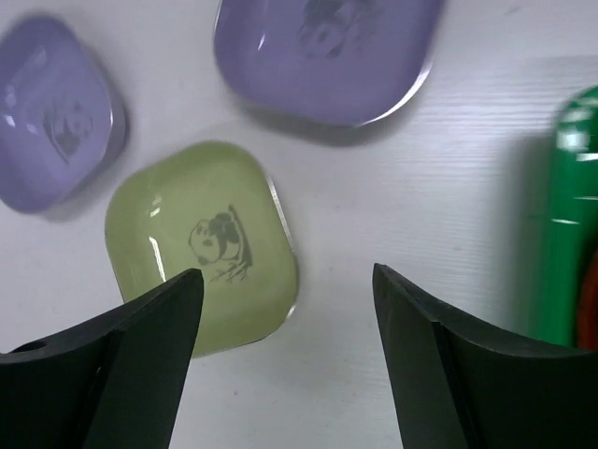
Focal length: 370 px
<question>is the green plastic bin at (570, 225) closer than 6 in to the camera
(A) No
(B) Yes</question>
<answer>A</answer>
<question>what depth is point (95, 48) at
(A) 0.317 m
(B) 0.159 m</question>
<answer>A</answer>
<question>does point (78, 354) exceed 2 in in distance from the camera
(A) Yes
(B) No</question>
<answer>A</answer>
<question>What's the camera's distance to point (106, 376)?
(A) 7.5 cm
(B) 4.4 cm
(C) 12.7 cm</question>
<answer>A</answer>
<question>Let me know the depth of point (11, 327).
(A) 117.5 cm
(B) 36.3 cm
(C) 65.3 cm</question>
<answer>B</answer>
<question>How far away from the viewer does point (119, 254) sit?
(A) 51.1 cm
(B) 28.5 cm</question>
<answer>B</answer>
